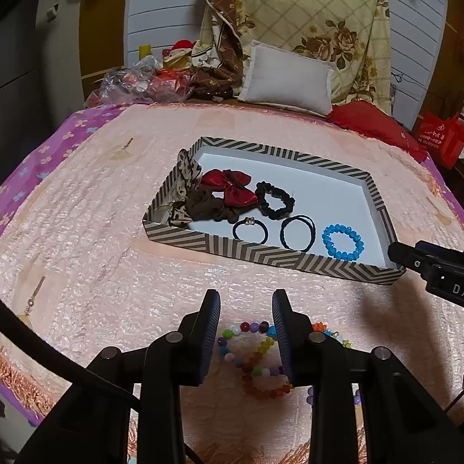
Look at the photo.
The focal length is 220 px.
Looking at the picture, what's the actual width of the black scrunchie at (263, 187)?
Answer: It's about 5.6 cm across.
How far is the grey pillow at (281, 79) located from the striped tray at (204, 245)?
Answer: ~87.3 cm
